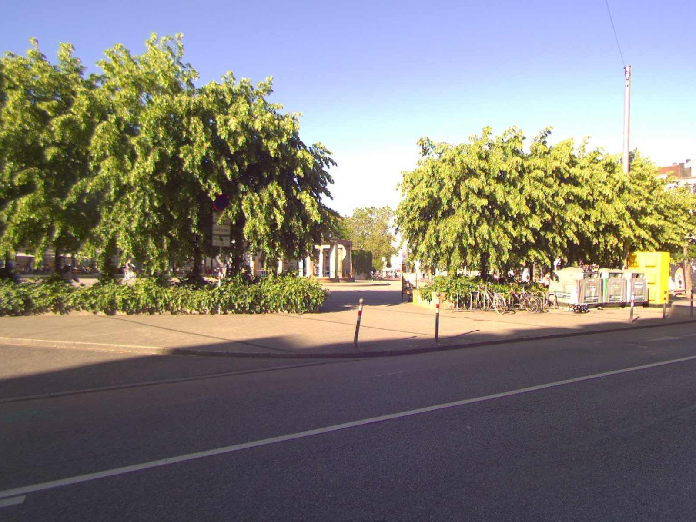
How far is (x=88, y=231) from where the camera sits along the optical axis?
12484 millimetres

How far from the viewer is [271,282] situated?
1449 cm

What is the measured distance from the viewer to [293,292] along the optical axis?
14042 millimetres

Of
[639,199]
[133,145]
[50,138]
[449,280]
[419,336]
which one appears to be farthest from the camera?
[639,199]

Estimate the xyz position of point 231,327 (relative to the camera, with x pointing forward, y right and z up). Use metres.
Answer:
(10.51, -2.79, -1.55)

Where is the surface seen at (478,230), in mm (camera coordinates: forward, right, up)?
(15091, 4706, 1064)

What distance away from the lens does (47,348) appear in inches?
330

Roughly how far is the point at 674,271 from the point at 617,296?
63.4 feet

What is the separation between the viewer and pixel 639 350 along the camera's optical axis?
7.86 meters

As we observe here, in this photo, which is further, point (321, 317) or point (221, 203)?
point (221, 203)

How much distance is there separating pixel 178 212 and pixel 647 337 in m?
12.8

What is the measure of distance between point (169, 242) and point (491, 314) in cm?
1042

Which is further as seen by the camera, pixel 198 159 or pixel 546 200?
pixel 546 200

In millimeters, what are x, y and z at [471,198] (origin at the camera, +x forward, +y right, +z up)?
(14952, 4408, 2140)

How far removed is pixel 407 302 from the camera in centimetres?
1722

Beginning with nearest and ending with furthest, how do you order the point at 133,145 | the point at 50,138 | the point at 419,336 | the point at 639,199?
the point at 419,336, the point at 133,145, the point at 50,138, the point at 639,199

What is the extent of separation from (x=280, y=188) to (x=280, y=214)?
855mm

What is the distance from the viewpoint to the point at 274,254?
48.2 feet

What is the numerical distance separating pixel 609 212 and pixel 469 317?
29.4 feet

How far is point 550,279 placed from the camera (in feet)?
57.1

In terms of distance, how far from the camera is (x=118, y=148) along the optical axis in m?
12.2

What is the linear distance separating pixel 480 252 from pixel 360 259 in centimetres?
5656
